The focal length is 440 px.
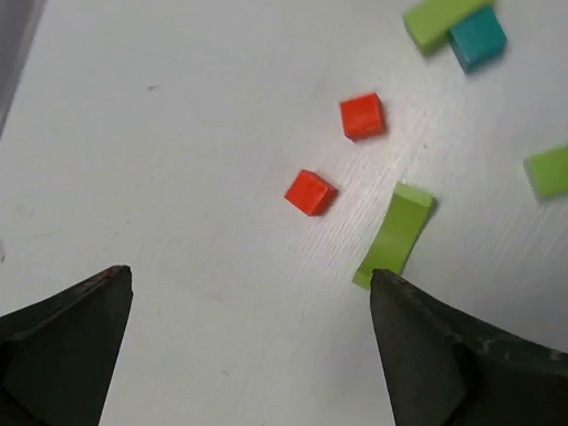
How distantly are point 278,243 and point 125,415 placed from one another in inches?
9.07

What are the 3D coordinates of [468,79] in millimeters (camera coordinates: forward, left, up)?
(297, -123, 89)

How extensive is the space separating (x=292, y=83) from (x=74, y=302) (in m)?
0.27

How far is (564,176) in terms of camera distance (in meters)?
0.26

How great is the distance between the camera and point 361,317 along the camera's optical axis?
12.66 inches

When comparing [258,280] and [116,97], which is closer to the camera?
[258,280]

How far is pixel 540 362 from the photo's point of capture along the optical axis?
69 mm

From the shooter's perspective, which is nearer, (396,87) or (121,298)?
(121,298)

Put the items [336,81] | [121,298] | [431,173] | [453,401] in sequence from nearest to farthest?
[453,401] < [121,298] < [431,173] < [336,81]

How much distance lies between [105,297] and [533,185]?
0.856 ft

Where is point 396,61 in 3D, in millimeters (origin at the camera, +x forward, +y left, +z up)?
(313, -79, 107)

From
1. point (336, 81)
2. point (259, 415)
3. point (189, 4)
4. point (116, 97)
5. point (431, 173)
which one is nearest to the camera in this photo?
point (431, 173)

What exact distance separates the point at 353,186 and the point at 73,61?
0.996 ft

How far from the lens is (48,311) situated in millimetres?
98

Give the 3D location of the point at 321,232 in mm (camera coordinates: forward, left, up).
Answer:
(333, -28, -15)

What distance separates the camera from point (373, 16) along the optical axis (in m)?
0.32

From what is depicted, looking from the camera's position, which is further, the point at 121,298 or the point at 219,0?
the point at 219,0

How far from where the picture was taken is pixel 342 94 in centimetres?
32.7

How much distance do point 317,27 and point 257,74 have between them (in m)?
0.06

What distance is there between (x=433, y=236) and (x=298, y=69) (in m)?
0.16

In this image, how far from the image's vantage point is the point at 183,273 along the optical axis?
0.38 metres

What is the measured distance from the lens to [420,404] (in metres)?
0.10

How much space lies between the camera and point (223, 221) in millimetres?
362
